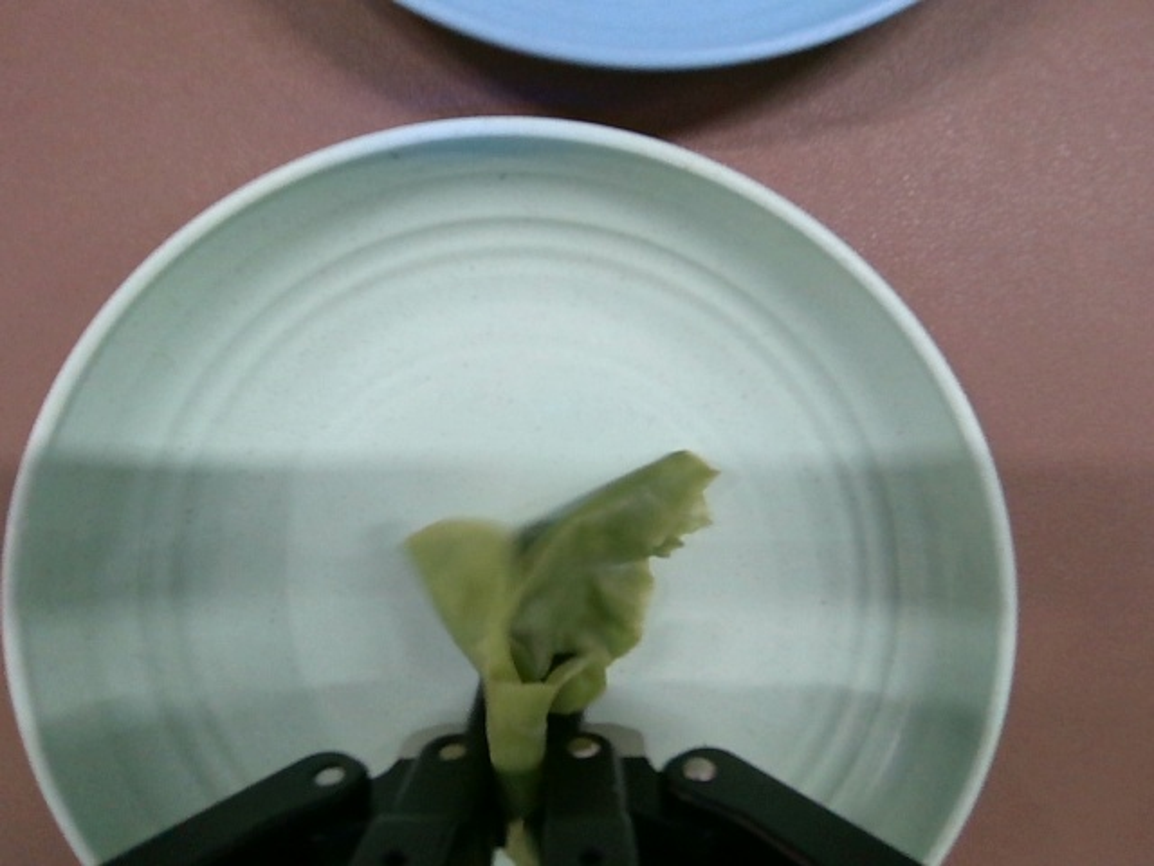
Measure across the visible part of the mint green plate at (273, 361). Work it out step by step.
Actual span ~ 18.9 cm
Edges: (15, 492), (999, 492)
Span in pixels = 999 - 15 = 984 px
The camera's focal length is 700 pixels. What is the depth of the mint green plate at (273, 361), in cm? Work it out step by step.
Depth = focal length * actual span / span in pixels = 700 * 18.9 / 984 = 13.4 cm
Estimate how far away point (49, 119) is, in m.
0.150
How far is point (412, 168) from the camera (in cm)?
12.5
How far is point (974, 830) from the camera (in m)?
0.168
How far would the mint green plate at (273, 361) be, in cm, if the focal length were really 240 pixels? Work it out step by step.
Depth = focal length * actual span / span in pixels = 240 * 18.9 / 984 = 4.6 cm
